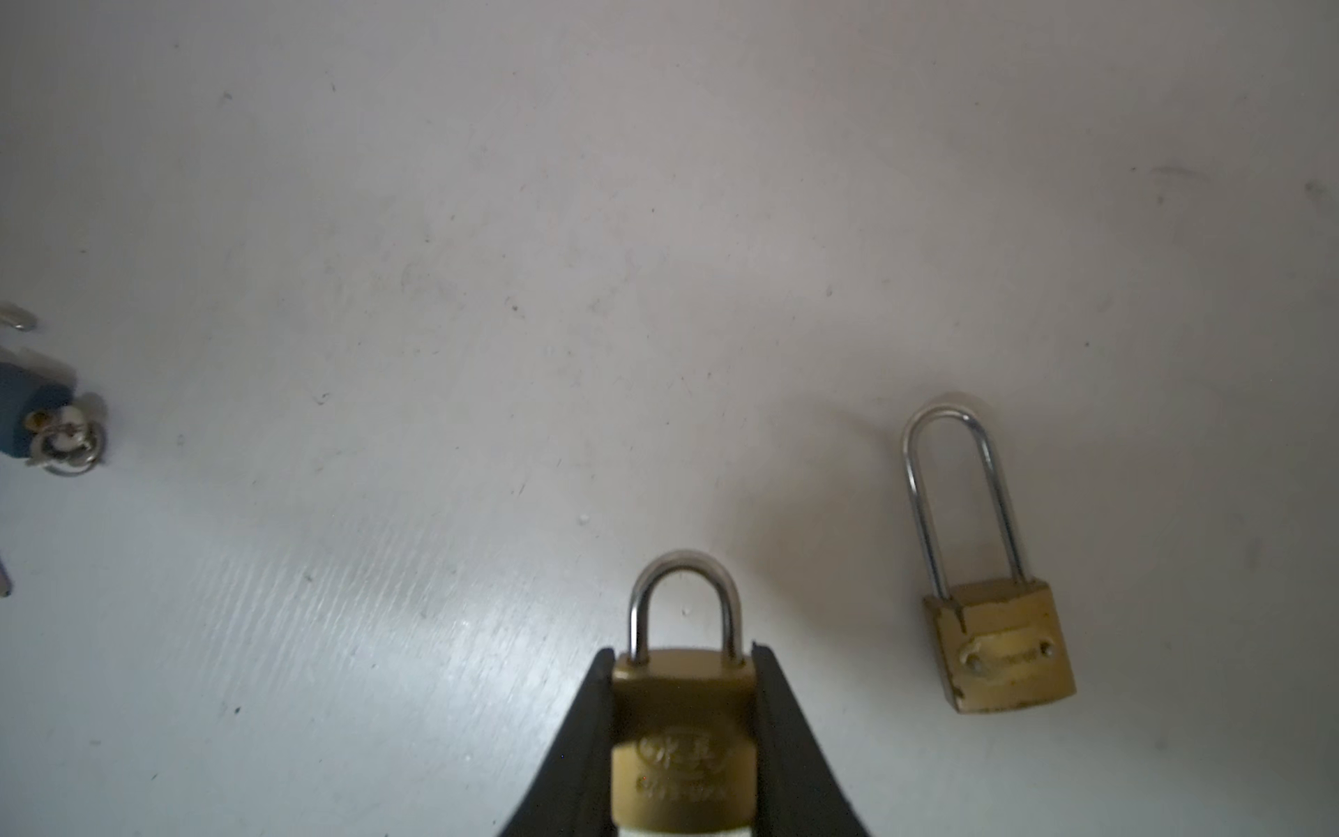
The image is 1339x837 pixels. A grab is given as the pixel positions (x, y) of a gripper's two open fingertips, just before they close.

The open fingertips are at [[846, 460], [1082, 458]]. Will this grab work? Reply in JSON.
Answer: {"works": false, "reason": "slips"}

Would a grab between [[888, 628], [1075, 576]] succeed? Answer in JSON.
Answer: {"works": true}

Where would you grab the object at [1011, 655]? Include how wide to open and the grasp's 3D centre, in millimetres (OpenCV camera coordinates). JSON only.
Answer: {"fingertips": [[935, 474], [1056, 773]], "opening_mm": 78, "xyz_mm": [83, 54, 126]}

